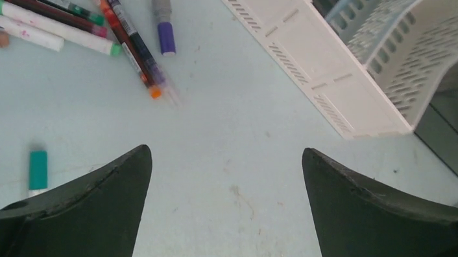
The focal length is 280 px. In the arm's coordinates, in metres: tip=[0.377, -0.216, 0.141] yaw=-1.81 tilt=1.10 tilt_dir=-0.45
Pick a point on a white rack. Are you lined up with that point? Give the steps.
White rack: at (444, 17)
Where the gripper would land if it went straight down: (175, 162)
Error right in the image ≈ 0.359 m
Error up in the image ≈ 0.201 m
Image right, in the arm's axes = (cos(yaw), sin(yaw)) = (cos(-1.81), sin(-1.81)) = (-0.237, -0.972)
Image up, in the arm's axes = (-sin(yaw), cos(yaw)) = (0.972, -0.237)
Move = error right × image right + error up × image up = 0.359 × (-0.237, -0.972) + 0.201 × (0.972, -0.237) = (0.110, -0.397) m
New position = tip + move = (0.377, -0.216) + (0.110, -0.397) = (0.487, -0.613) m
Length of the move = √(0.110² + (-0.397)²) = 0.412 m
Lined up (within 0.02 m)? 0.412 ≥ 0.02, so no
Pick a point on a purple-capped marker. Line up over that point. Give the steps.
Purple-capped marker: at (161, 0)
Where the gripper would land if it went straight down: (175, 162)
Error right in the image ≈ -0.022 m
Error up in the image ≈ 0.155 m
Image right, in the arm's axes = (cos(yaw), sin(yaw)) = (cos(-1.81), sin(-1.81)) = (-0.237, -0.972)
Image up, in the arm's axes = (-sin(yaw), cos(yaw)) = (0.972, -0.237)
Move = error right × image right + error up × image up = -0.022 × (-0.237, -0.972) + 0.155 × (0.972, -0.237) = (0.156, -0.015) m
New position = tip + move = (0.377, -0.216) + (0.156, -0.015) = (0.533, -0.231) m
Length of the move = √(0.156² + (-0.015)²) = 0.157 m
Lined up already (within 0.02 m)? 0.157 ≥ 0.02, so no
